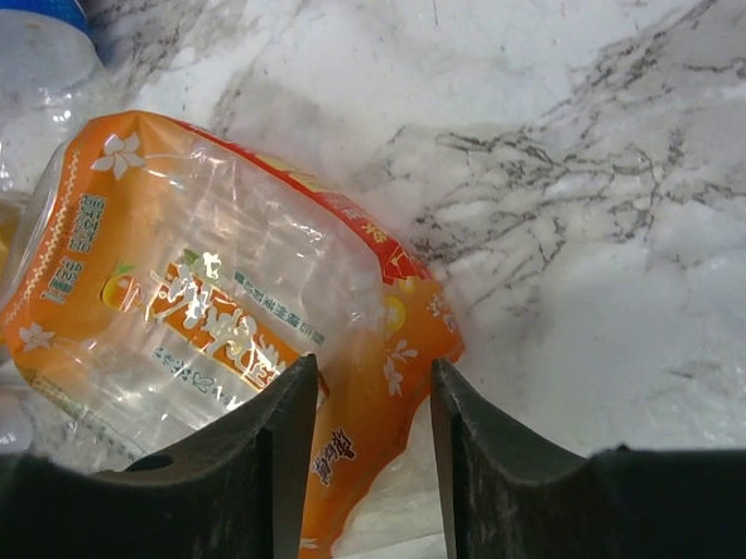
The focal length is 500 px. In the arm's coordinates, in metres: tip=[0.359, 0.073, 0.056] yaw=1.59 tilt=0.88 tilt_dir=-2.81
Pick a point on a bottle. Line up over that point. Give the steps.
Bottle: at (47, 76)
Spot straight below the gripper: (375, 371)
Error right in the image: about -0.128 m
Error up in the image: about 0.106 m
Image right, in the arm's axes = (cos(yaw), sin(yaw)) = (cos(1.59), sin(1.59)) = (-0.019, 1.000)
Image up, in the arm's axes = (-sin(yaw), cos(yaw)) = (-1.000, -0.019)
Move = error right * image right + error up * image up = -0.128 * (-0.019, 1.000) + 0.106 * (-1.000, -0.019) = (-0.104, -0.130) m
New position = tip + move = (0.359, 0.073) + (-0.104, -0.130) = (0.255, -0.057) m
Length of the move = sqrt((-0.104)^2 + (-0.130)^2) = 0.166 m
Lined up before moving (within 0.02 m)? 0.166 >= 0.02, so no
